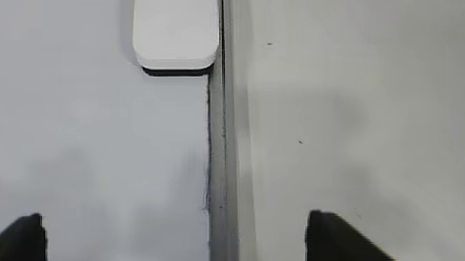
forward distance from the gripper tips along the tool axis to the white plastic eraser: 28.3 cm
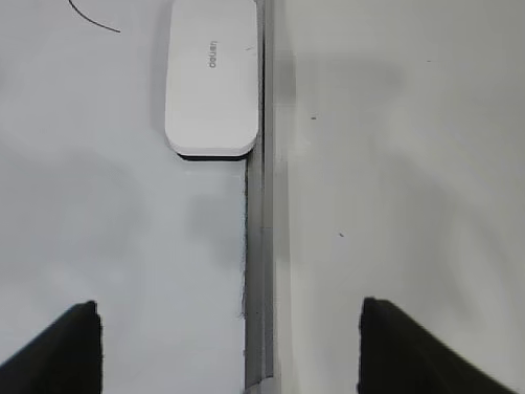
forward distance from the gripper tips along the tool axis to the white plastic eraser: 28.1 cm
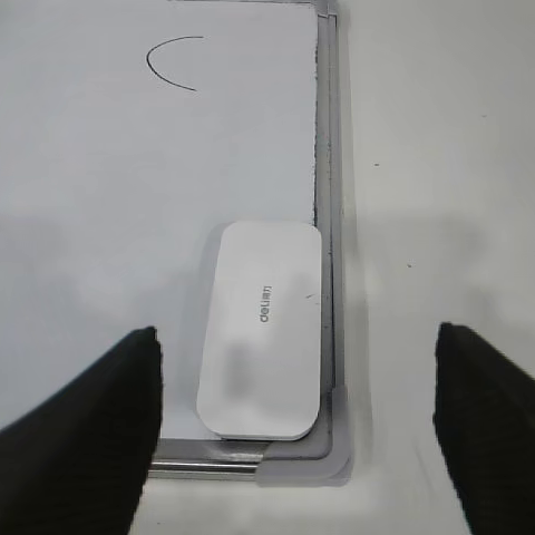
forward distance from the gripper tips along the tool axis to the white plastic eraser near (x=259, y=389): 11.7 cm
